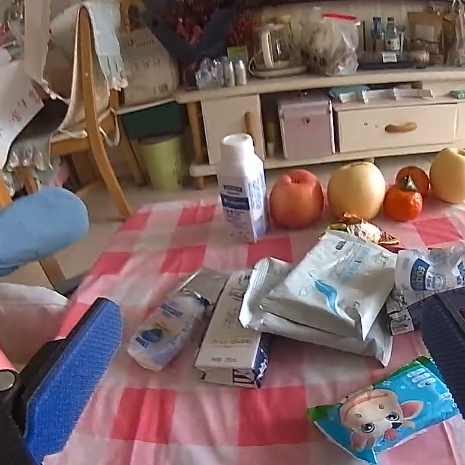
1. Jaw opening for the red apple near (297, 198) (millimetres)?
73 millimetres.
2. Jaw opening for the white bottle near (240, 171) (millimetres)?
57 millimetres.
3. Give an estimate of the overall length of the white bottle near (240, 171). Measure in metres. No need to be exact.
0.14 metres.
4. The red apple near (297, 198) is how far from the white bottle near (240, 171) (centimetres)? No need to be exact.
8 centimetres.
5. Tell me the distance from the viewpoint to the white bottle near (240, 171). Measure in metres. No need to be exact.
0.44 metres.
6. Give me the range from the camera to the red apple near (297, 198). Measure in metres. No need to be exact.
0.47 metres.
